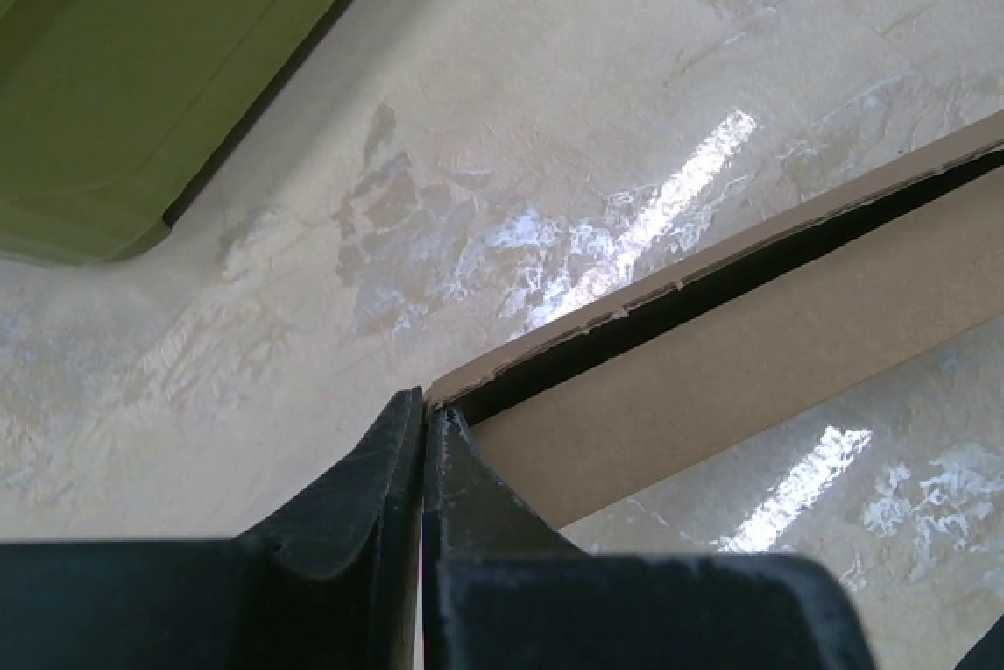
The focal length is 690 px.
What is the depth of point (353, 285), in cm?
32.9
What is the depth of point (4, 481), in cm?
34.8
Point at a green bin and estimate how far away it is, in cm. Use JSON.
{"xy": [86, 64], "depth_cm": 23.7}
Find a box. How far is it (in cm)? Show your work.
Location: (771, 321)
Endpoints: (716, 245), (797, 413)
Size in the image = √((797 - 716)² + (413 - 245)²) = 187 px
True size ≈ 4.3 cm
Distance = focal length · true size / size in the image = 690 · 4.3 / 187 = 15.9 cm
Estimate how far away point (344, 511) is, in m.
0.084
